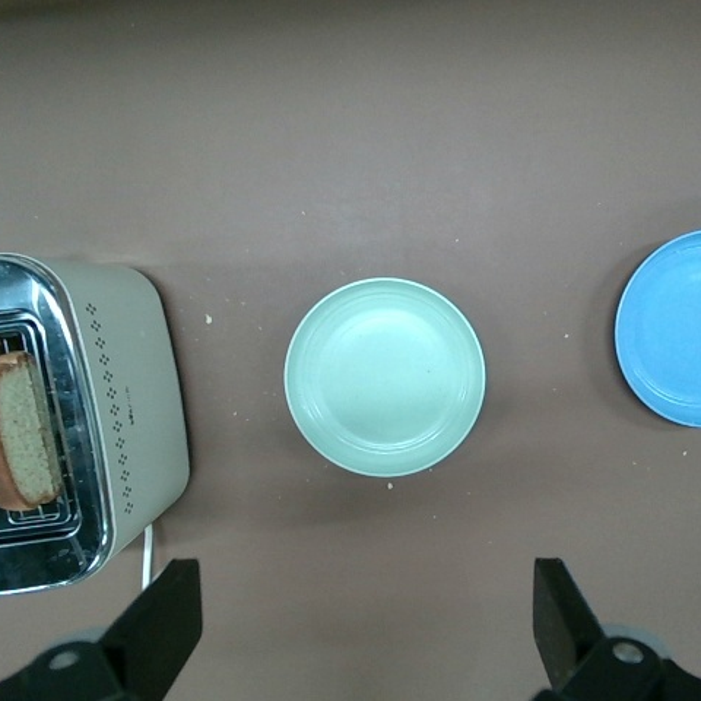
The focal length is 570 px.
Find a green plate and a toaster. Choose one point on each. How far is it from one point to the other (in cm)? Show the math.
Green plate: pixel (386, 361), depth ≈ 57.7 cm
Toaster: pixel (89, 320), depth ≈ 42.6 cm
Offset across the image ≈ 22.2 cm
Depth offset = 57.7 - 42.6 = 15.1 cm
Straight-line distance = √(offset across the image² + depth offset²) = √(22.2² + 15.1²) = 26.8 cm
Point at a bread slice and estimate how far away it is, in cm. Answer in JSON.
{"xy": [9, 427], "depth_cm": 37.0}
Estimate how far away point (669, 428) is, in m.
0.59
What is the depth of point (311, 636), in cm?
61.5
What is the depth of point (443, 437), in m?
0.58
